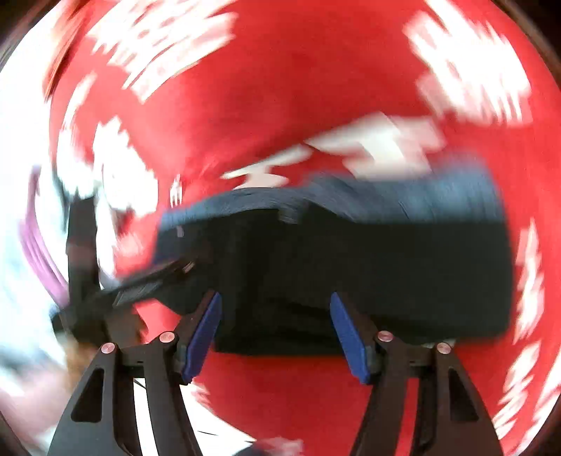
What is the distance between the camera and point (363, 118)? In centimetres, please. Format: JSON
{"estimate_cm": 22.4}

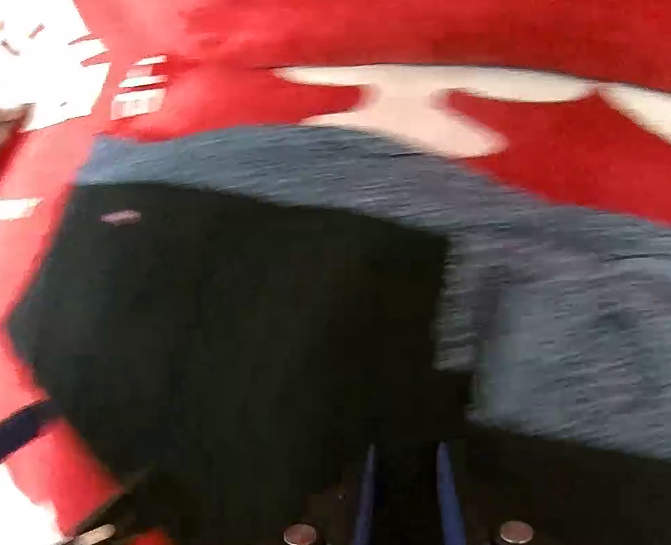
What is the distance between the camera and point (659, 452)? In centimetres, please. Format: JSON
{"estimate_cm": 9.3}

